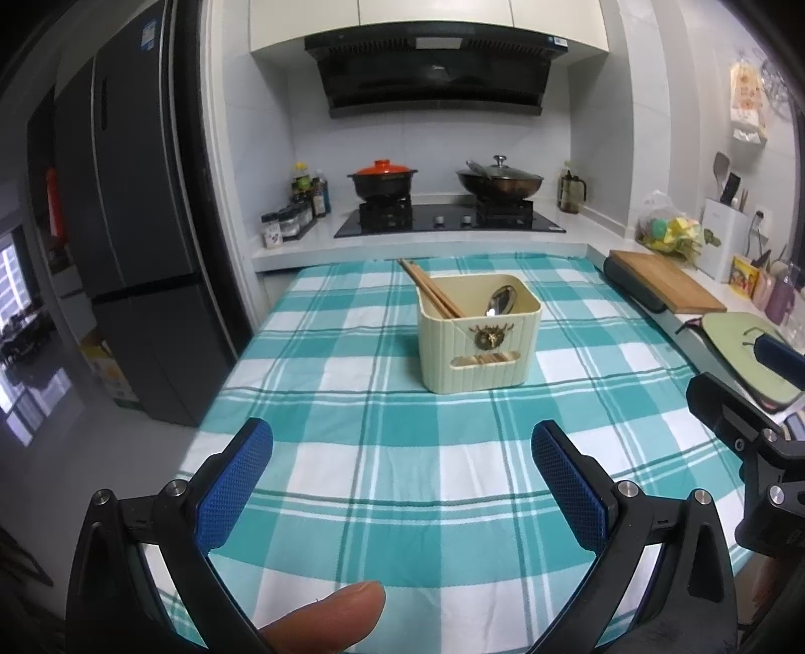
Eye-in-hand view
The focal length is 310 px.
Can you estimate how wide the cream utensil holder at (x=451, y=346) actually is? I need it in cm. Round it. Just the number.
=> 16
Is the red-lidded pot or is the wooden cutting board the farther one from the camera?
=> red-lidded pot
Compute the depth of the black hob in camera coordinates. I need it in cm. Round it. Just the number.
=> 101
